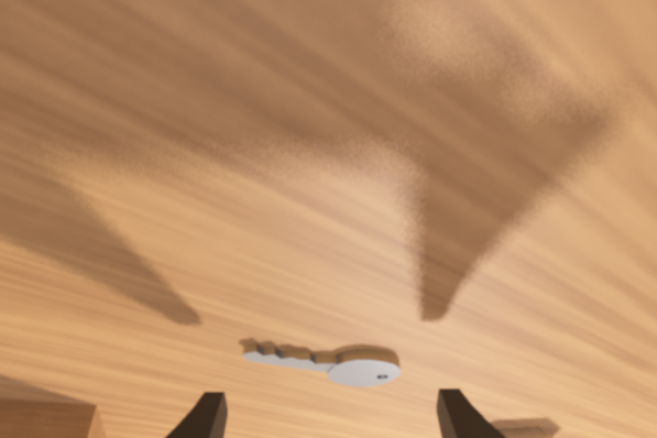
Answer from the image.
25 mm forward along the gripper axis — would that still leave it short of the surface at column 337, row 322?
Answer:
no
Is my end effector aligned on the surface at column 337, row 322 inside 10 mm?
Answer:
no
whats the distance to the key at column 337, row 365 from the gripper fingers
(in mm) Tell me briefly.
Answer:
That's about 16 mm.
